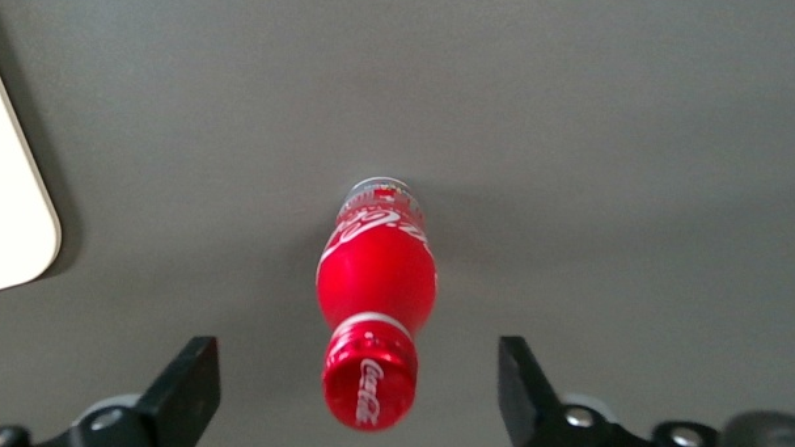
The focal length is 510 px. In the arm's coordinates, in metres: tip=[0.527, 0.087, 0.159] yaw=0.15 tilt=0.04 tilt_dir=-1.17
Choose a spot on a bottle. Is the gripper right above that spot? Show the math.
Bottle: pixel (376, 286)
Going straight down, the gripper lands at: (352, 348)
Error right in the image ≈ 0.007 m
Error up in the image ≈ 0.009 m
Image right, in the arm's axes = (cos(yaw), sin(yaw)) = (cos(0.15), sin(0.15)) = (0.989, 0.149)
Image up, in the arm's axes = (-sin(yaw), cos(yaw)) = (-0.149, 0.989)
Move = error right * image right + error up * image up = 0.007 * (0.989, 0.149) + 0.009 * (-0.149, 0.989) = (0.006, 0.010) m
Goal = tip + move = (0.527, 0.087) + (0.006, 0.010) = (0.533, 0.097) m
Length of the move = sqrt(0.006^2 + 0.010^2) = 0.012 m
Lined up (within 0.02 m)? 0.012 < 0.02, so yes
